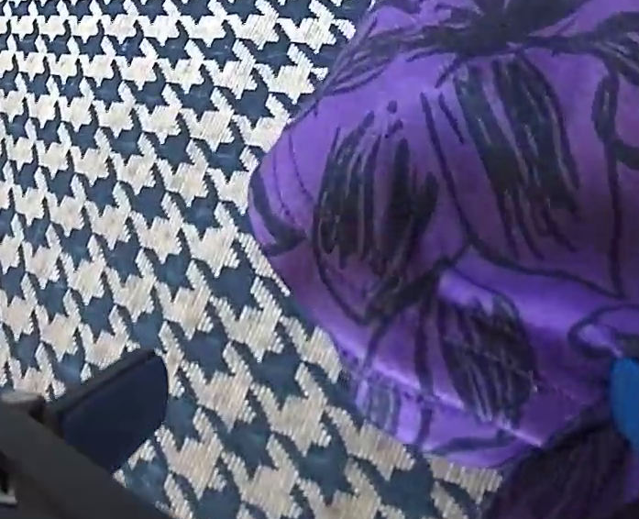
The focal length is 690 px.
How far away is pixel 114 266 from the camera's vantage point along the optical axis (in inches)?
9.13

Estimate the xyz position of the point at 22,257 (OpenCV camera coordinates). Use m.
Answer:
(-0.117, 0.001, 0.250)

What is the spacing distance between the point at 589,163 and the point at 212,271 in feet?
0.47

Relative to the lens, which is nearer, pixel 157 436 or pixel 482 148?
pixel 482 148

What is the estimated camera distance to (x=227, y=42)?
0.26m

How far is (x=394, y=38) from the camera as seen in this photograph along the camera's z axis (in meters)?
0.13

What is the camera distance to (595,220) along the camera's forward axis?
95 mm

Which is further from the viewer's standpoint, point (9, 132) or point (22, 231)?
point (9, 132)

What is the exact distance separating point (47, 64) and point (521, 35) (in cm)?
25.4

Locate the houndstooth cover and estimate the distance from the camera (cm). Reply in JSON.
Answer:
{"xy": [27, 115], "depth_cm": 28.6}

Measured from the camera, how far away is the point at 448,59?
11.6 centimetres

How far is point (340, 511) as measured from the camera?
171mm

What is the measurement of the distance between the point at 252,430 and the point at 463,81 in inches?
4.69

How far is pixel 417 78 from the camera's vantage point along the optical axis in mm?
120

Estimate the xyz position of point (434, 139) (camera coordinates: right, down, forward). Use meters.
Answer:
(0.019, -0.020, 0.114)

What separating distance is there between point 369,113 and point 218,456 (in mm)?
112

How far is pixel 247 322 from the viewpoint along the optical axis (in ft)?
0.67

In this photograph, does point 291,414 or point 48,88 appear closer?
point 291,414
